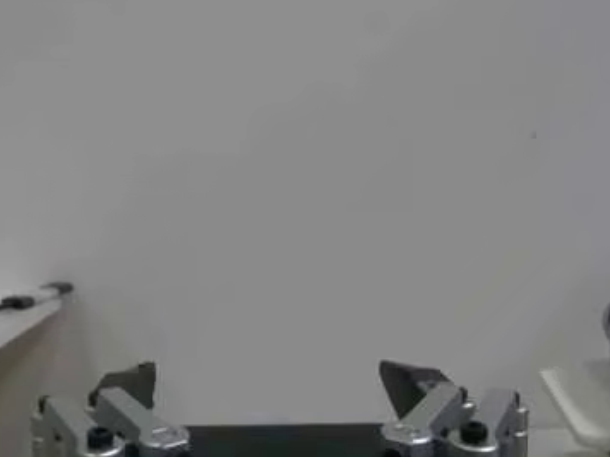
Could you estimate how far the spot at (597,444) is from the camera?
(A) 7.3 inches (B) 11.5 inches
B
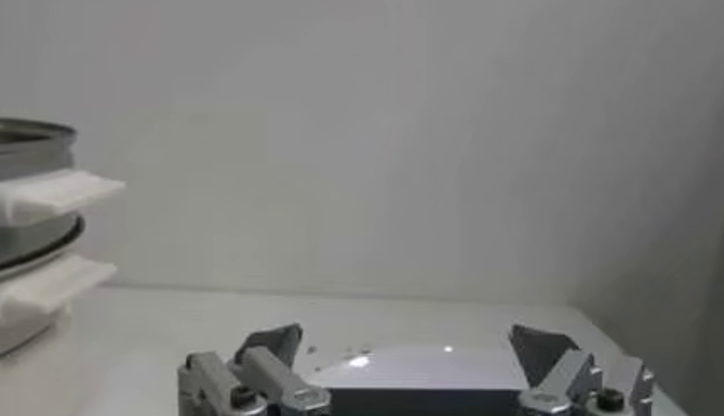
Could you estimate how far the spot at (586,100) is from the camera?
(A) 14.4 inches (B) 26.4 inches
B
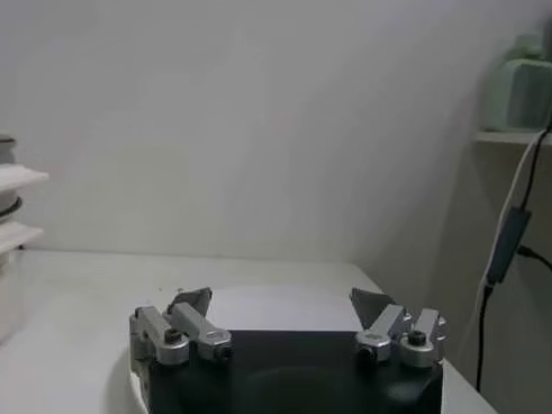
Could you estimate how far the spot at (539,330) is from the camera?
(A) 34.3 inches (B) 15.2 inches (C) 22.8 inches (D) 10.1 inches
A
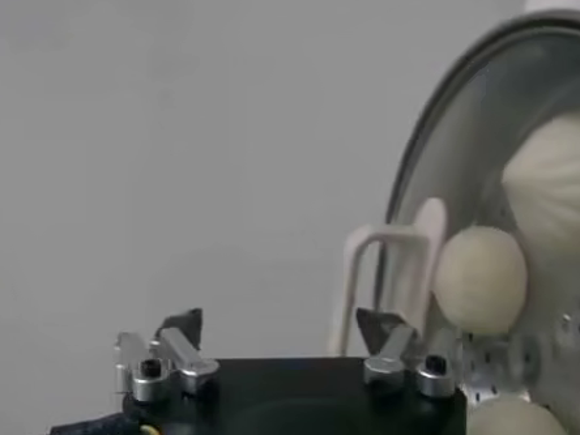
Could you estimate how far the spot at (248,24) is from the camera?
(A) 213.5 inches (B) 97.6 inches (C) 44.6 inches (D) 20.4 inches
D
